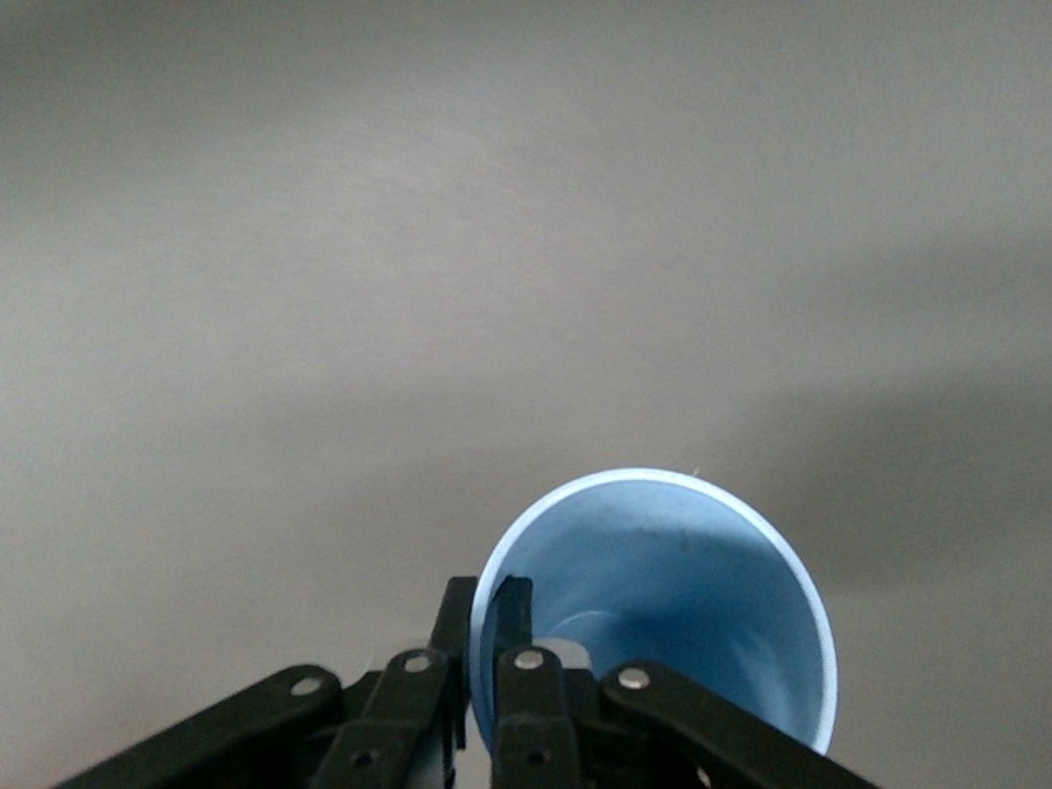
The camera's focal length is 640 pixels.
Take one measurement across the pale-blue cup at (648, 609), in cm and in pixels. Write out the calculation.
True size ≈ 8.1 cm
Endpoints: (474, 608), (824, 611)
Size in the image = √((824 − 474)² + (611 − 608)²) = 350 px
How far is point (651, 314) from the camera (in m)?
0.311
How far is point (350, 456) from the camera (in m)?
0.386
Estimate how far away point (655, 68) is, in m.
0.280
